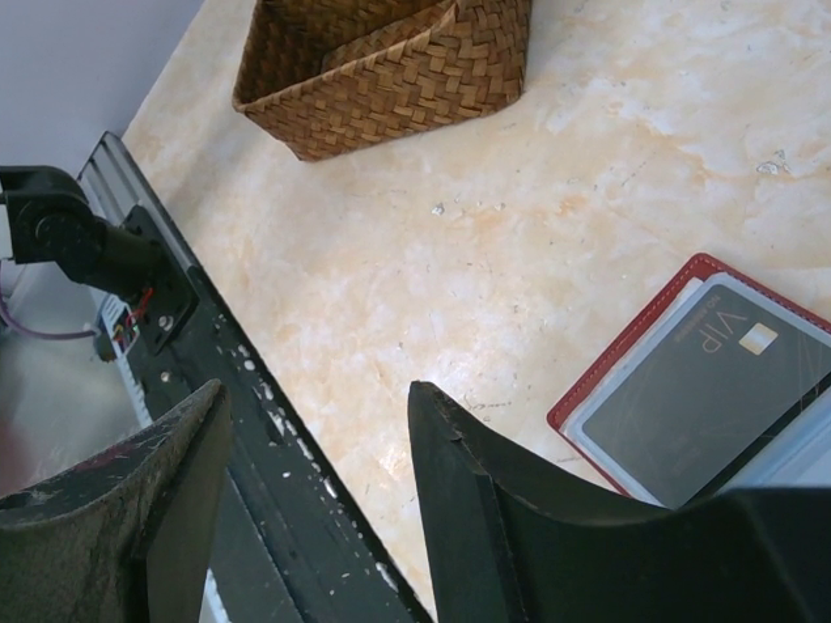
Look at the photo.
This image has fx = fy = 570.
After a horizontal flip of this photo, the black credit card seen at (734,371) would be on which side of the gripper: right or left? -> left
To bring the black credit card seen at (734,371) within the gripper's grasp, should the gripper travel toward the camera image's right side? -> yes
